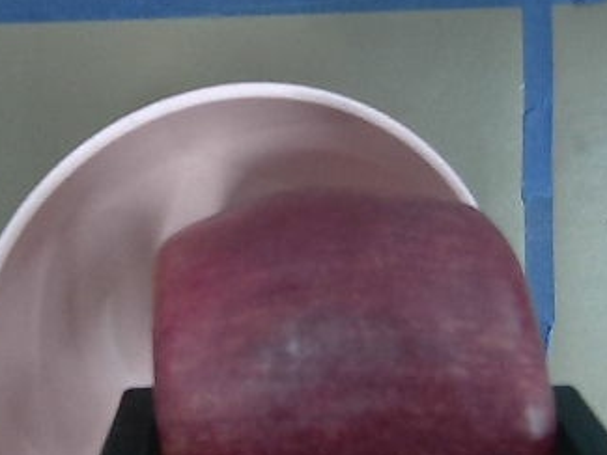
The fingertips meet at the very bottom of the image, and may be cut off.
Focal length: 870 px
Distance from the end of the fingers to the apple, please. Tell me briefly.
30 millimeters.
